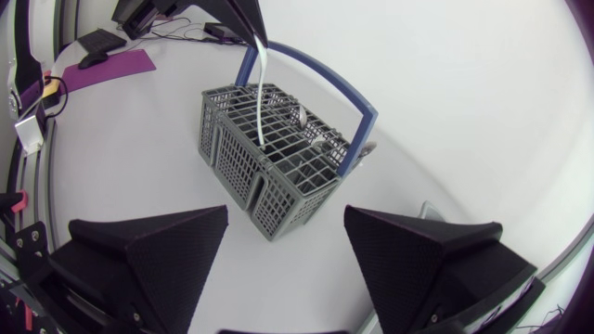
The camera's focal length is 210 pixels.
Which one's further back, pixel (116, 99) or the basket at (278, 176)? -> Pixel (116, 99)
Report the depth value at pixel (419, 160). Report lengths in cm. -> 64.5 cm
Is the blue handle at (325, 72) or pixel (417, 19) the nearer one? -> The blue handle at (325, 72)
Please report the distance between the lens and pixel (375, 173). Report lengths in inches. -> 19.8 in
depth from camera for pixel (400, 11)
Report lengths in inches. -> 20.1 in
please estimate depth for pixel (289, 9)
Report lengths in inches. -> 31.2 in
